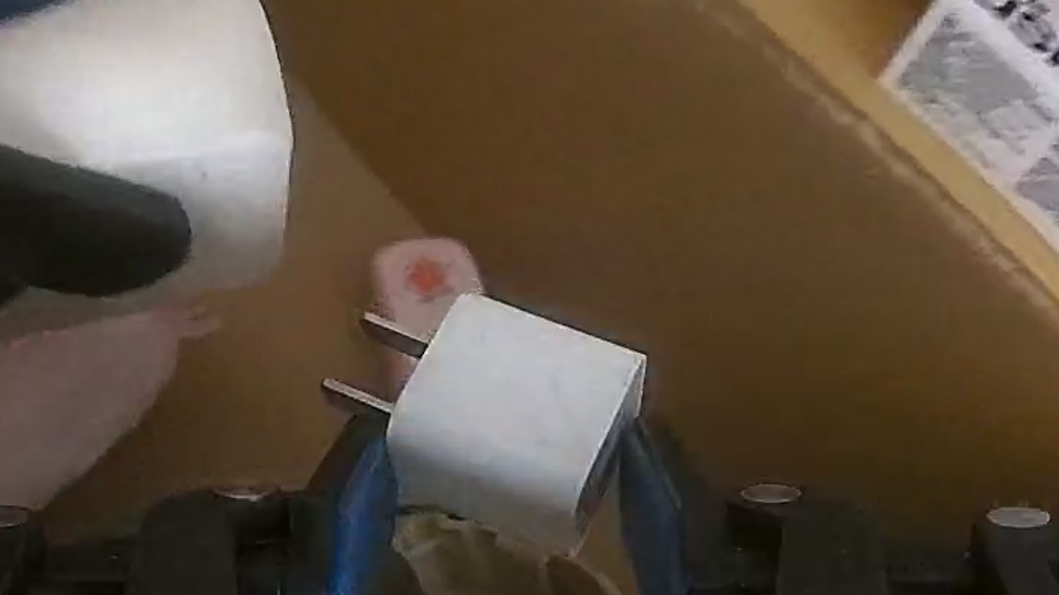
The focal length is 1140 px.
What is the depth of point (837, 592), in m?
0.08
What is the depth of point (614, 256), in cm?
22.9
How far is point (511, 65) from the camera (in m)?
0.23
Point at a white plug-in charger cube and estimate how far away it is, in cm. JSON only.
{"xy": [517, 408], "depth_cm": 13.7}
